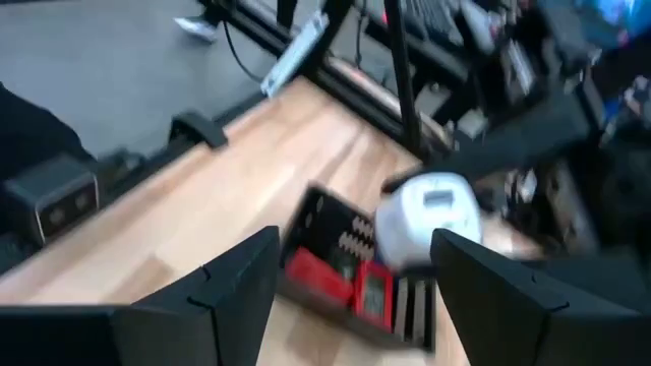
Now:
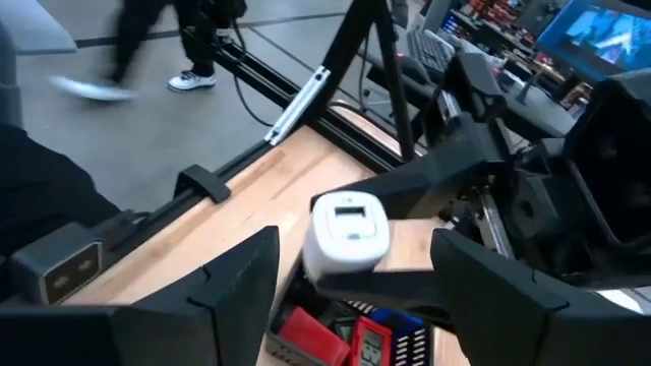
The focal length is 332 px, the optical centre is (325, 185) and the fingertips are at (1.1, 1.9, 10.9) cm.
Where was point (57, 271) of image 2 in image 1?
[53, 208]
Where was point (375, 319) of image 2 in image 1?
[378, 264]
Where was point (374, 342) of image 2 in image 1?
[377, 284]
